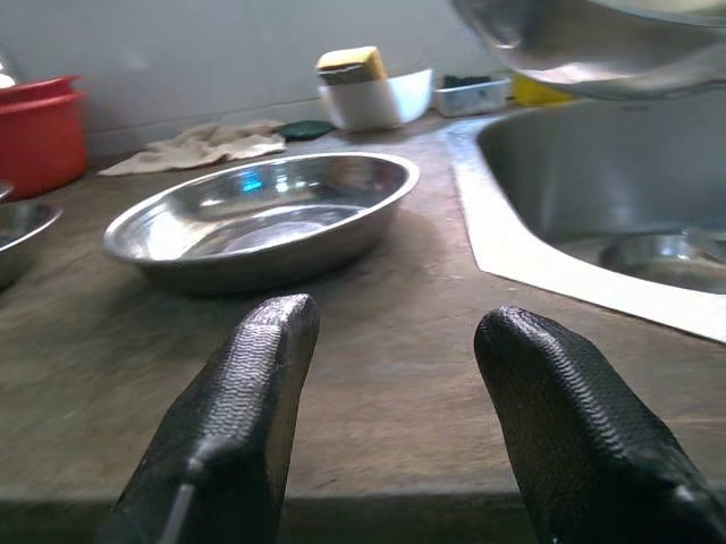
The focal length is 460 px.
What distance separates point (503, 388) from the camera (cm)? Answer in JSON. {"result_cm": 9.5}
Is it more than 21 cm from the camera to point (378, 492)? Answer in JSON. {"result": false}
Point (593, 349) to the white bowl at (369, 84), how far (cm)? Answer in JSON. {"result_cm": 46.9}
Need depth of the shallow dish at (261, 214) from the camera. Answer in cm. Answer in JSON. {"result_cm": 30.4}
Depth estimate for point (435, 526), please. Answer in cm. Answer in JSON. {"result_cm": 11.6}
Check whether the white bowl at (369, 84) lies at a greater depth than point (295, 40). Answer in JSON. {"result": false}
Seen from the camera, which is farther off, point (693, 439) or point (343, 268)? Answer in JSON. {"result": "point (343, 268)"}
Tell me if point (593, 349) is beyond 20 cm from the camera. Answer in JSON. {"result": false}
